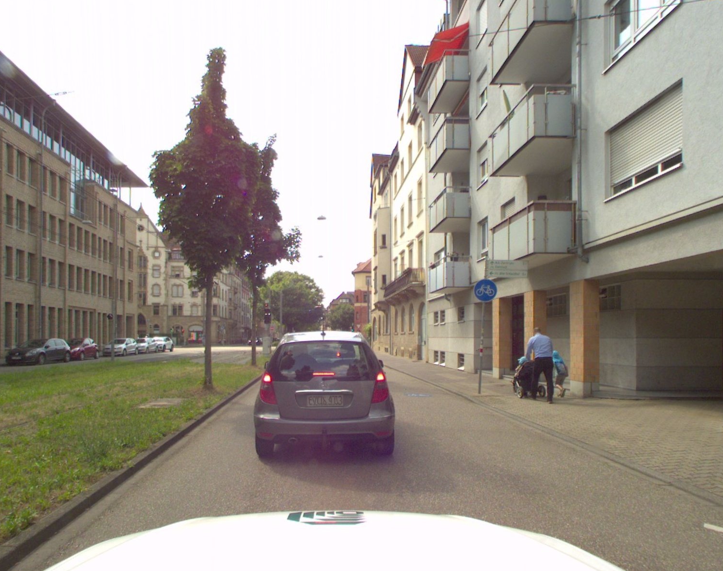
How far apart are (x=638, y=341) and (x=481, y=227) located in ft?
27.9

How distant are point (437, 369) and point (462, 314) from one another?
106 inches

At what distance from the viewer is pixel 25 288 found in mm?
29696

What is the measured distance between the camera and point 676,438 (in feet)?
23.1

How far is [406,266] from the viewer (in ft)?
112

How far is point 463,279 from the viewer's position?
19.7m

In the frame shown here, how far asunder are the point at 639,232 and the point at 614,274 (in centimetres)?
140

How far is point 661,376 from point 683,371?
1.83 feet

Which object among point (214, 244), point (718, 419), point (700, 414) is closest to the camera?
point (718, 419)

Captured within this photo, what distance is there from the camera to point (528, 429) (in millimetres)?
7950

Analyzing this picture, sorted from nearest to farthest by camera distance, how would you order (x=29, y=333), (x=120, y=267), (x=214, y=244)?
(x=214, y=244) < (x=29, y=333) < (x=120, y=267)

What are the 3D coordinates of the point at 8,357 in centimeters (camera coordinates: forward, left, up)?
(2259, 1851, -368)

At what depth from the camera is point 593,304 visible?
11.7 metres

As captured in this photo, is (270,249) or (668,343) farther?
(270,249)

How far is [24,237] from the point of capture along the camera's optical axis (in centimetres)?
3005

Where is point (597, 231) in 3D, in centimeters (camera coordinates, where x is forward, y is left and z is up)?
(1134, -528, 114)

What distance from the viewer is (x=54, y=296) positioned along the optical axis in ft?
108

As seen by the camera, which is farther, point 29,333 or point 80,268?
point 80,268

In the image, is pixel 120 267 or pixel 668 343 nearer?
pixel 668 343

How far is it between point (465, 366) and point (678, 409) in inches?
446

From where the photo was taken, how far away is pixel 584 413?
929 centimetres

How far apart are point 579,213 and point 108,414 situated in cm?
1109

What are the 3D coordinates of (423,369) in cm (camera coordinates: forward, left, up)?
(2149, -277, -388)
